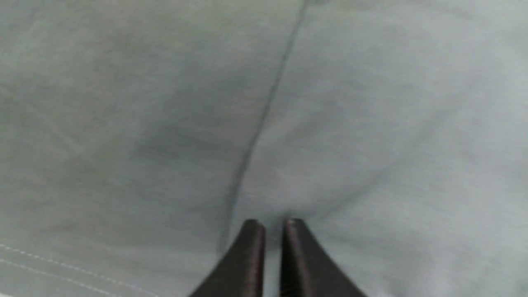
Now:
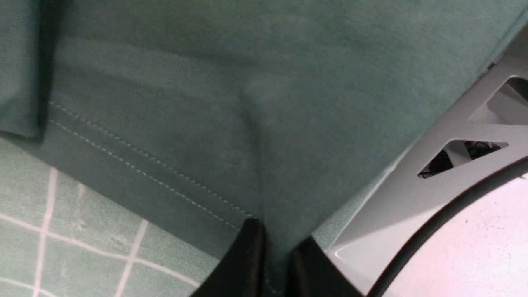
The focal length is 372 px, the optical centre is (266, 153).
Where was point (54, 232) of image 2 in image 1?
out of view
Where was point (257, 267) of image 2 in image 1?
on the gripper
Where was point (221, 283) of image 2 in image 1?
on the gripper
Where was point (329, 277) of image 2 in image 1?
on the gripper
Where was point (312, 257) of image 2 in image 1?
on the gripper
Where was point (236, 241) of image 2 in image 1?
on the gripper
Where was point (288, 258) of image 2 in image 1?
on the gripper
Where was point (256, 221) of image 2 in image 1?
on the gripper
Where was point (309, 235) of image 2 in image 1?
on the gripper
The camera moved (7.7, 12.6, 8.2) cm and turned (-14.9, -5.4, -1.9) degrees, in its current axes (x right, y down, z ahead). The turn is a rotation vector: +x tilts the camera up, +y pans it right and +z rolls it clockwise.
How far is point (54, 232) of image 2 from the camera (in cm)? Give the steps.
Same point in image 1: out of view, so can't triangulate
Depth by eye ≈ 15.6 cm
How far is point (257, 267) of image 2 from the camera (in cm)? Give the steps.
Same point in image 1: it moves with the camera, so can't triangulate
Depth by eye ≈ 8.7 cm
